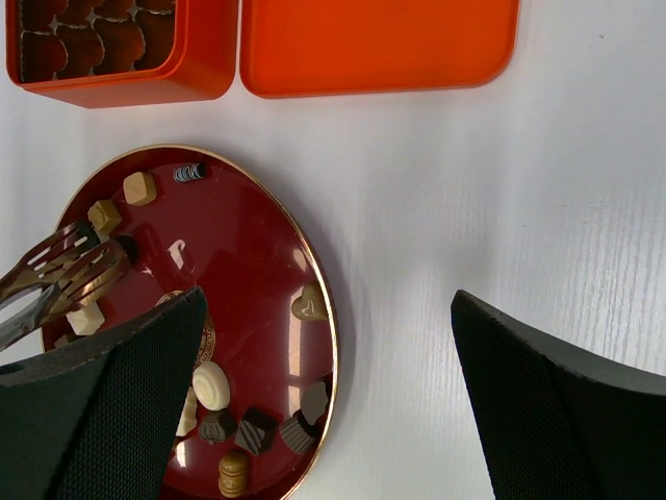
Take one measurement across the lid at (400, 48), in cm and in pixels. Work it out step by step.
Physical span ≈ 18.7 cm
Edge pixels: (241, 48), (512, 48)
Apparent span = 512 − 241 = 271 px
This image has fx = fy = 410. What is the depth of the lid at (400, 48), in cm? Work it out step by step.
Distance = focal length × physical span / apparent span = 410 × 18.7 / 271 = 28.3 cm
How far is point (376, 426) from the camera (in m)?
0.279
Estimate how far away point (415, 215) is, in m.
0.261
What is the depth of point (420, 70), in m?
0.253
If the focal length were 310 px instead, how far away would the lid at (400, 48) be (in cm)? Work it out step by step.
Distance = focal length × physical span / apparent span = 310 × 18.7 / 271 = 21.4 cm
